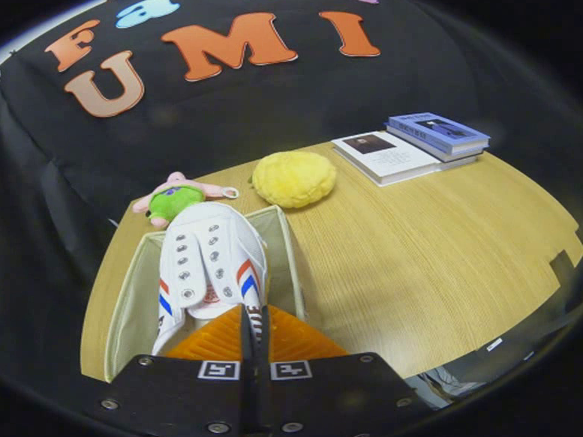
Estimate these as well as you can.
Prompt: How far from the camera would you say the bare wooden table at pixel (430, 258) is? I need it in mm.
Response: 334 mm

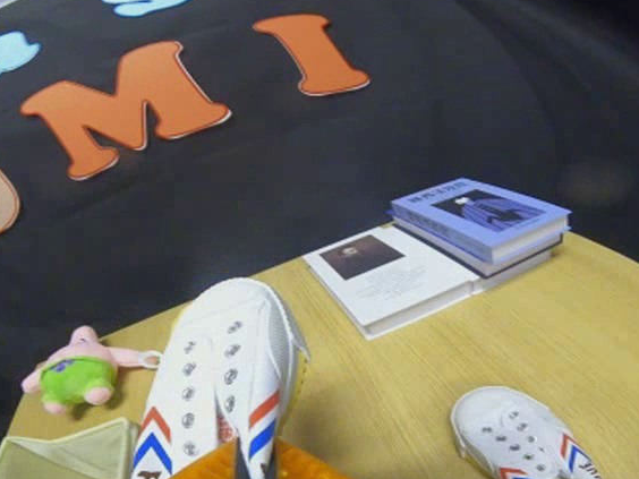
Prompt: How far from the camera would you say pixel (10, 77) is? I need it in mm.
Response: 499 mm

